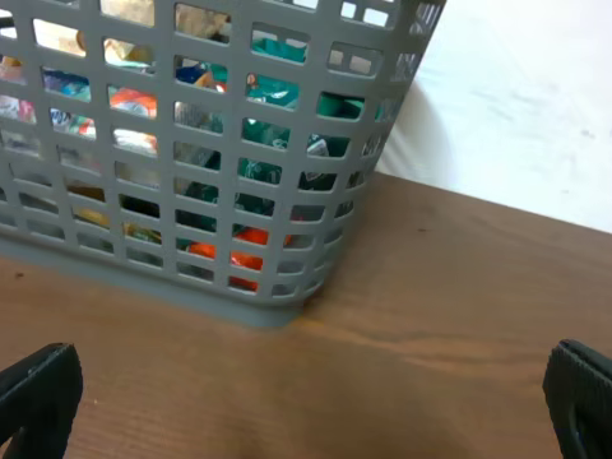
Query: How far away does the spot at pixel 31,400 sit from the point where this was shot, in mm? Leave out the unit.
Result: 79
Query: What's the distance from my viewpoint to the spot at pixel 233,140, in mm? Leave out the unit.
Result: 222
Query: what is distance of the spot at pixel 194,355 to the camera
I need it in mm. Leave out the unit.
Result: 293
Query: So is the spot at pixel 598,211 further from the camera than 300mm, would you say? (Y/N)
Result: Y
